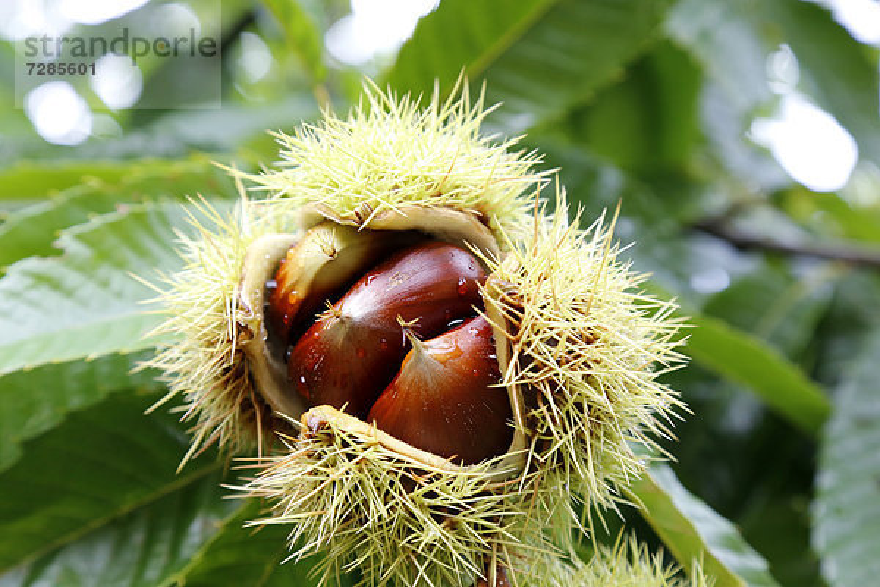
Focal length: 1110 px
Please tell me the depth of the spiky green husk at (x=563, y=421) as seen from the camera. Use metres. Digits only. 0.176
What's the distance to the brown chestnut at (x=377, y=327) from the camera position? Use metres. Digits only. 0.182
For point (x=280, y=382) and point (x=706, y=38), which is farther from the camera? point (x=706, y=38)
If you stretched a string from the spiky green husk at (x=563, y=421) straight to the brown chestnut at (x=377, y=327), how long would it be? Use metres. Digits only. 0.034
